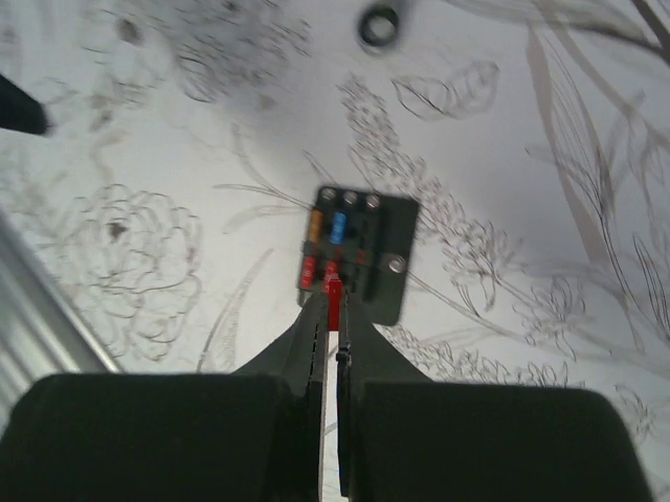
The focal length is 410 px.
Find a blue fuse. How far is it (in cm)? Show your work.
Position in the image: (338, 220)
Opposite edges: (336, 244), (340, 213)
Size in pixels = √((340 - 336)² + (244 - 213)²) = 31 px
True size ≈ 1.9 cm
Depth = focal length · true size / size in pixels = 410 · 1.9 / 31 = 25.1 cm
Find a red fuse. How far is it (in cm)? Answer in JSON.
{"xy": [310, 261], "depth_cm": 25.9}
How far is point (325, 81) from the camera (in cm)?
28.4
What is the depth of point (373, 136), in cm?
27.8
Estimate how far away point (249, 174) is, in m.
0.297
